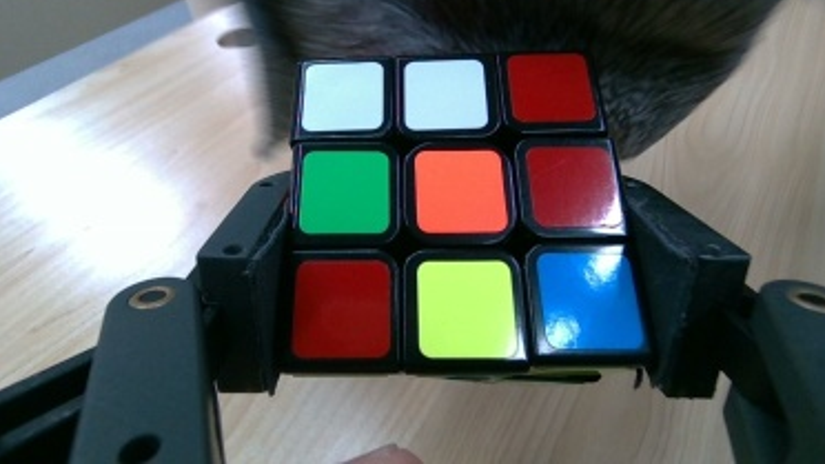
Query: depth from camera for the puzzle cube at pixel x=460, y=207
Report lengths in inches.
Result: 3.5
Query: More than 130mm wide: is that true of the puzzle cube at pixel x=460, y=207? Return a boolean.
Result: False
